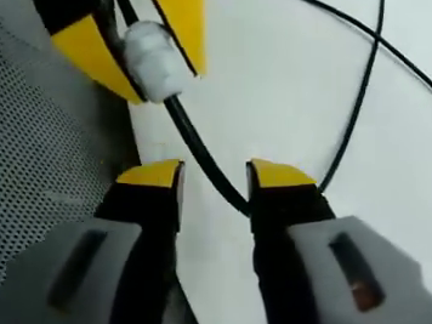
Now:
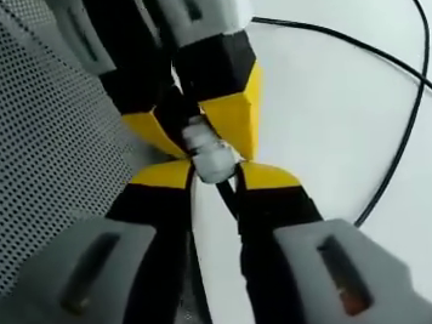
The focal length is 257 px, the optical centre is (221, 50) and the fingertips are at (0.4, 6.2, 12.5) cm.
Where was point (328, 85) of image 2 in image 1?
[278, 40]
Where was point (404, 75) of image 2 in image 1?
[358, 33]
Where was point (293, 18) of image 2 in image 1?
out of view
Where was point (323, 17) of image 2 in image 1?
out of view
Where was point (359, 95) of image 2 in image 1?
[311, 50]
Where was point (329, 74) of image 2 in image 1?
[280, 29]
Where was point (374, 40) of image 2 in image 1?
out of view
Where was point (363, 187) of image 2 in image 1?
[324, 146]
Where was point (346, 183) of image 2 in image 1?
[303, 140]
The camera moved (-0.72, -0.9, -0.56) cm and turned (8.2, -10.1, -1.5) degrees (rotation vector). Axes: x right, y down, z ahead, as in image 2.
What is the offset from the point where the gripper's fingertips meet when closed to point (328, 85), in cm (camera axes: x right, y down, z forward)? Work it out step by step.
Match in image 1: (278, 40)
Lens distortion: small
Corrected for the turn = (278, 40) rotated by (-8.2, 10.1, 1.5) degrees = (328, 80)
Disparity in y = 80 - 85 = -5 px, too small to triangulate
Depth by eye: about 25.0 cm
Right of the camera: about 11.2 cm
Down from the camera: about 3.7 cm
Offset = (right, down, depth) - fingertips = (11.2, 3.7, 25.0) - (0.4, 6.2, 12.5) = (10.8, -2.5, 12.5) cm
Would the fingertips close on that exact spot? no
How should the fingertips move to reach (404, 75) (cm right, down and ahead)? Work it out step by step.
Match in image 1: (358, 33)
Lens distortion: too large to triangulate
Depth by eye: about 24.8 cm
Right of the camera: about 21.8 cm
Down from the camera: about 3.1 cm
Offset = (right, down, depth) - fingertips = (21.8, 3.1, 24.8) - (0.4, 6.2, 12.5) = (21.4, -3.1, 12.3) cm
Would the fingertips close on that exact spot? no
